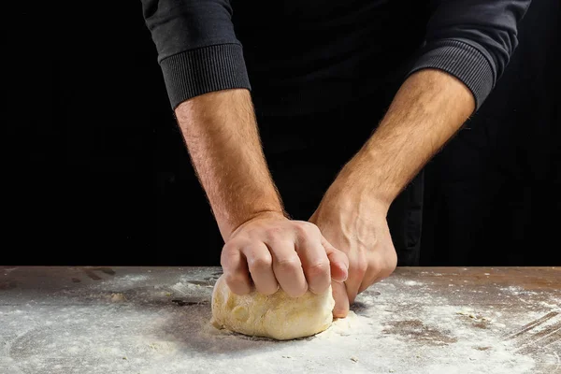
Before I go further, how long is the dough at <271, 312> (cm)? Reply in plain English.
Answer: Roughly 10.8 cm.
